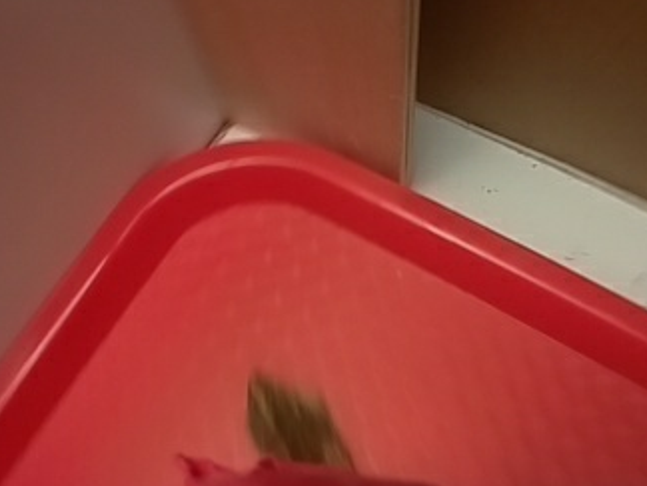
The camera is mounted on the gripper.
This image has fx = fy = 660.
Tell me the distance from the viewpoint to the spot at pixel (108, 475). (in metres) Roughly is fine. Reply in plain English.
Estimated at 0.22m.
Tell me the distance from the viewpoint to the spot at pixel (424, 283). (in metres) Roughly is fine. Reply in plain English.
Estimated at 0.23m.
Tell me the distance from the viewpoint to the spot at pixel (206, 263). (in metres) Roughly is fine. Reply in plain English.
Estimated at 0.25m.
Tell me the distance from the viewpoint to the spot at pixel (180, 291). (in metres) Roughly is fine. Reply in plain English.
Estimated at 0.24m.
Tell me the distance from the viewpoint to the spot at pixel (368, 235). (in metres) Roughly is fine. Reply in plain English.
Estimated at 0.24m.
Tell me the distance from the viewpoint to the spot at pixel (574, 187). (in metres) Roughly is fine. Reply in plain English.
Estimated at 0.24m.
